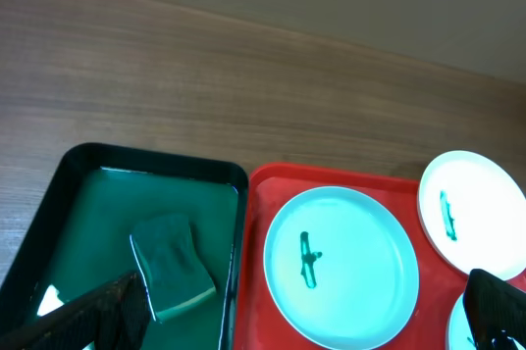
1. For the green sponge and the filmy plate located at x=341, y=275, which is farther from the gripper's fingertips?
the filmy plate
2. In the camera's frame, what displacement brings the green sponge located at x=179, y=281 to where the dark green tray located at x=117, y=186 is? Give left/right, up/down and forward/back. (in cm) No need to be exact.
left: 8 cm, up: 9 cm, forward: 4 cm
